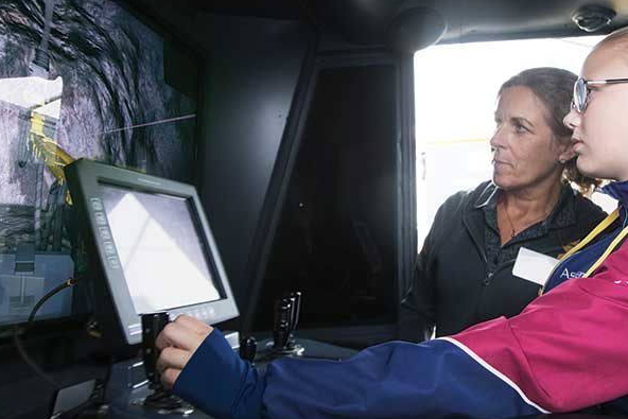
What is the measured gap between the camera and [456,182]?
4540 mm

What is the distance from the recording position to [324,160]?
265cm

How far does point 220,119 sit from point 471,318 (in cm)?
140

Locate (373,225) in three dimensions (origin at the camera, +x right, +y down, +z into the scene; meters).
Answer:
(0.26, 0.07, 2.61)

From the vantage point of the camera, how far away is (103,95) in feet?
6.06

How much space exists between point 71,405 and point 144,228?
377 mm

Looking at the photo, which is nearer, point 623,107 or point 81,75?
point 623,107

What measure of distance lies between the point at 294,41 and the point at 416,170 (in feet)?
2.60

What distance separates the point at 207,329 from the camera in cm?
90

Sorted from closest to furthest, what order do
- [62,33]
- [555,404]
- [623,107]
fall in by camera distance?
[555,404] < [623,107] < [62,33]

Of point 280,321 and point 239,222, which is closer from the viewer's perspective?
point 280,321

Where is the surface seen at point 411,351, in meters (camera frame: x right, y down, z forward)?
(0.13, 0.19, 0.82)

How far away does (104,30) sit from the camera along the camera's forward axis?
6.08ft

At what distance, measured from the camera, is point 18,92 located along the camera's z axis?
1475 millimetres

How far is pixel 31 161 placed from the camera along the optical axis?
1.53 meters

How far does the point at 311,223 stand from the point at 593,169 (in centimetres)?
168

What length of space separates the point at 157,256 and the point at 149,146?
88cm

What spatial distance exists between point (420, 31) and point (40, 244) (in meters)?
1.60

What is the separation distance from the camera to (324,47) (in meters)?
2.64

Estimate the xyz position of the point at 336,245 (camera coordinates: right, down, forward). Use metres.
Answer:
(0.10, 0.15, 2.63)

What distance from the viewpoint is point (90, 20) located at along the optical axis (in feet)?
5.82

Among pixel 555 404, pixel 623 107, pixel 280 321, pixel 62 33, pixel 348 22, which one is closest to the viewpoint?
pixel 555 404

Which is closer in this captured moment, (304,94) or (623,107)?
(623,107)
